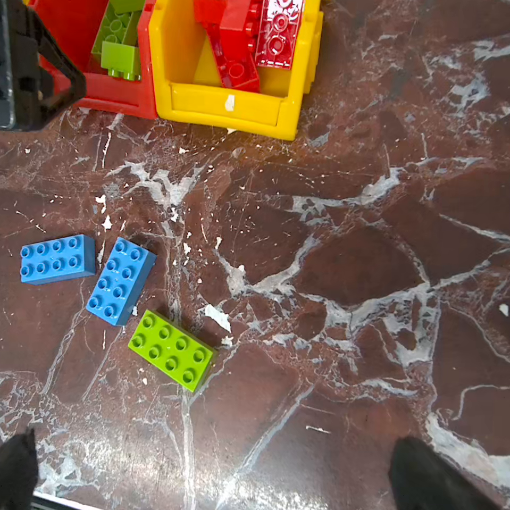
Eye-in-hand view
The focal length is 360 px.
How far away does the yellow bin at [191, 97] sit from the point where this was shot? 11.6 inches
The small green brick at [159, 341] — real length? 2.5 inches
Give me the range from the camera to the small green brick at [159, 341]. 11.1 inches
